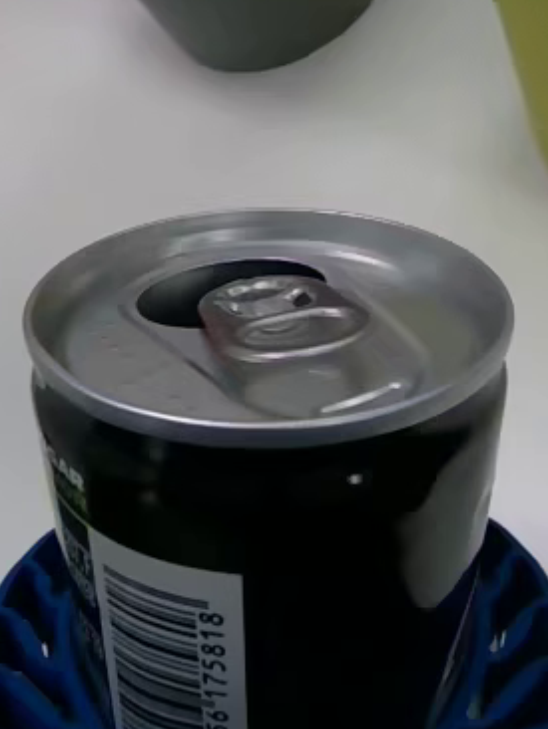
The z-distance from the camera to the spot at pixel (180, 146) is 47.1 cm.
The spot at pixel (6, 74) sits 55.5 cm from the camera.
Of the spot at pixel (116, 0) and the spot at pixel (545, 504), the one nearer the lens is the spot at pixel (545, 504).
